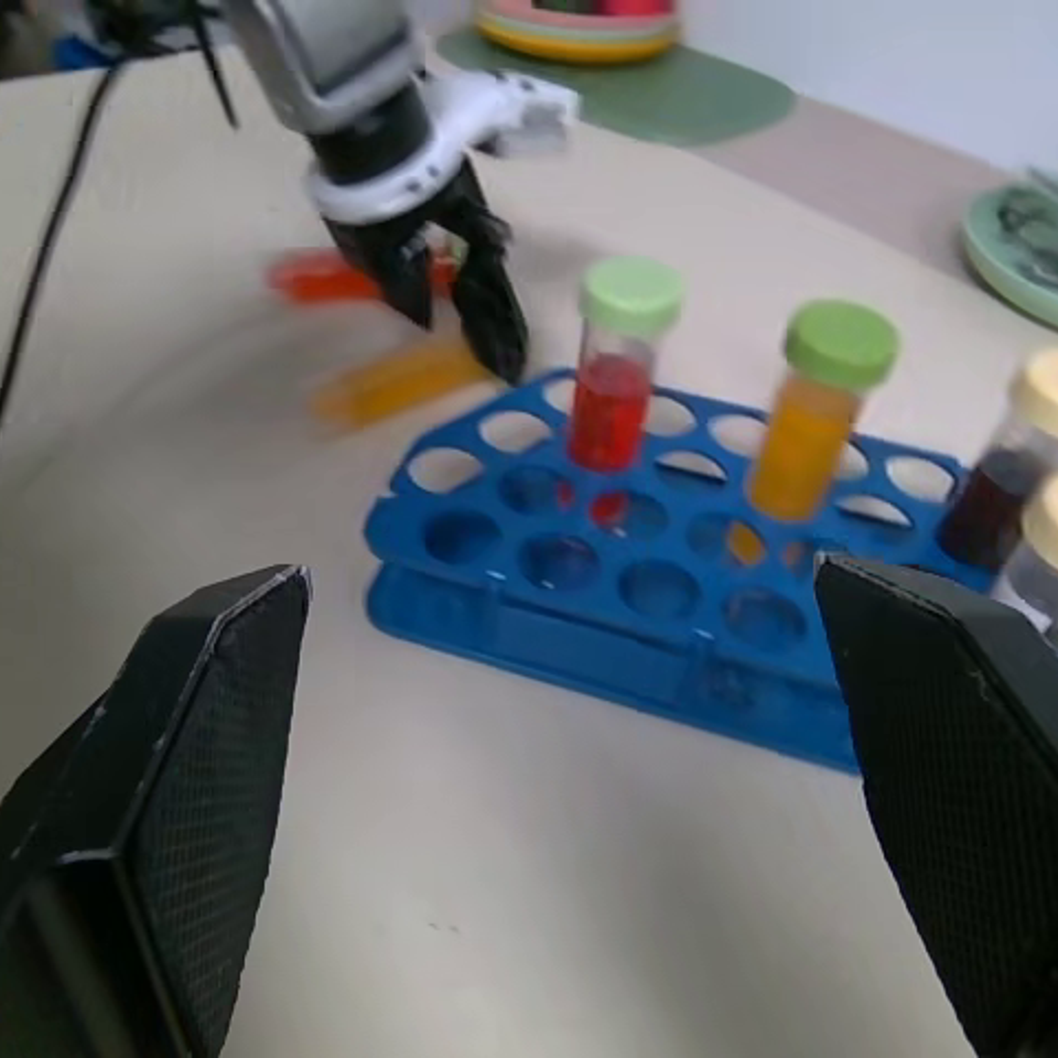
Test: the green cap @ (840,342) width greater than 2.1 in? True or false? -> False.
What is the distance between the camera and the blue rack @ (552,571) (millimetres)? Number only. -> 303
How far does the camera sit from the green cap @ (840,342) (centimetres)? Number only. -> 26.7
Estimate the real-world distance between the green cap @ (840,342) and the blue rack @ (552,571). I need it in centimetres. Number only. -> 11.7
